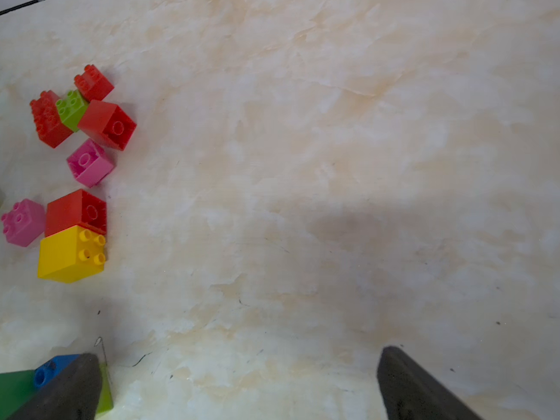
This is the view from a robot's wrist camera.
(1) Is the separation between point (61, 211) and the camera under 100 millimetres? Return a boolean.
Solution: False
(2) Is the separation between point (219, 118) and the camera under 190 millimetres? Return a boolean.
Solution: False
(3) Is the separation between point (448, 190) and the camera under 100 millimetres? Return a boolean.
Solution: False
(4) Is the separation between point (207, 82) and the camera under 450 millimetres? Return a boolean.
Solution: True
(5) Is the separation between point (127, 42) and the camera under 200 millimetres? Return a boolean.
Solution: False
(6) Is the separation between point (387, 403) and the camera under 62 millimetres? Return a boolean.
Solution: False
